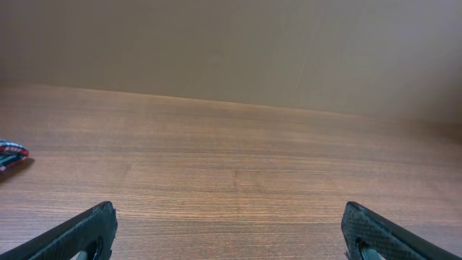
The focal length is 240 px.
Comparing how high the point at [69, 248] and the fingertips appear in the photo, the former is lower.
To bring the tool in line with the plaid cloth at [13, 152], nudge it left.
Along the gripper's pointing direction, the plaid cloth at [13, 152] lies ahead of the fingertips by 8.1 in.
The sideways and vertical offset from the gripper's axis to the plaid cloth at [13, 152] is 11.9 in to the left and 3.8 in down.
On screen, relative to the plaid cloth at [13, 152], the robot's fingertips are lower.
